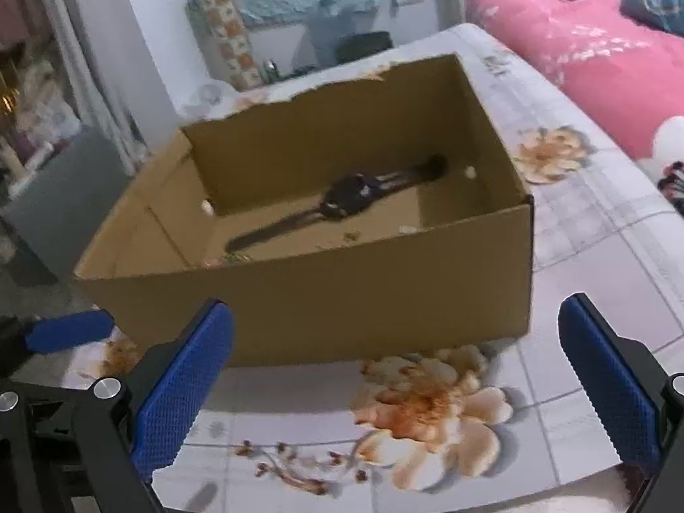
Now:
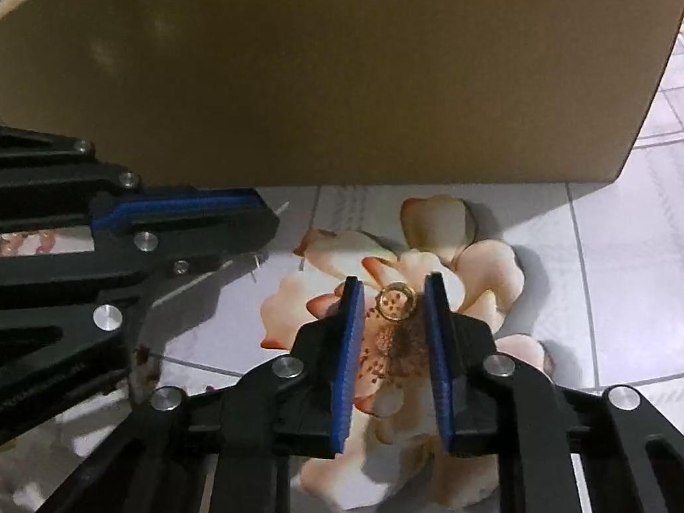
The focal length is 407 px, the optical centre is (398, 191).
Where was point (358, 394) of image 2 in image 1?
[413, 433]
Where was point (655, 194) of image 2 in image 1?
[556, 294]
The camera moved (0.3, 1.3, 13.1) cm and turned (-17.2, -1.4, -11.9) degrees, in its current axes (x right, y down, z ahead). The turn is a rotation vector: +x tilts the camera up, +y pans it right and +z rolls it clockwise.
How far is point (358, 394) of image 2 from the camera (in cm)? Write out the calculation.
Same point in image 1: (413, 433)
Lens distortion: too large to triangulate
Depth ≈ 11.3 cm
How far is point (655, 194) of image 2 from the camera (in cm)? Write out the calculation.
Same point in image 1: (556, 294)
Lens distortion: too large to triangulate
Depth ≈ 14.2 cm
